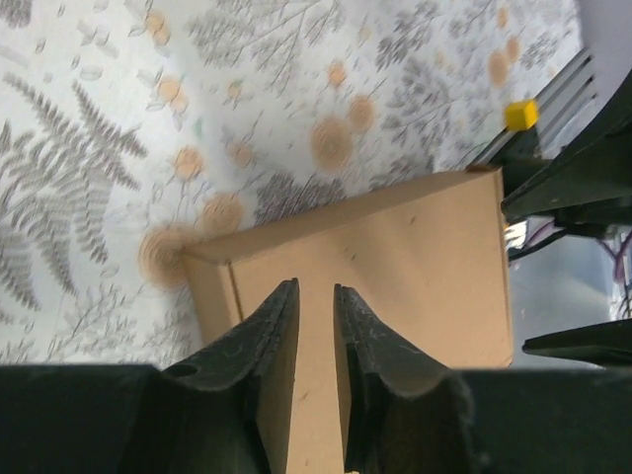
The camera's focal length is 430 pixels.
How far is the spot at pixel (535, 95) beyond the spot at pixel (170, 397) as seen from the camera, in cm? No need to be exact. Digits only. 49
Report the depth value at the paper box at (396, 248). Answer in cm. No need to be exact. Digits only. 29
How far away from the viewer does the spot at pixel (99, 54) sit, in cm? No need to be exact. Digits only. 22
Would you say the spot at pixel (246, 26) sits under 20 cm away from the camera? Answer yes or no. No
Is it the spot at pixel (626, 164) or the spot at pixel (302, 86) that's farther from the camera? spot at pixel (302, 86)
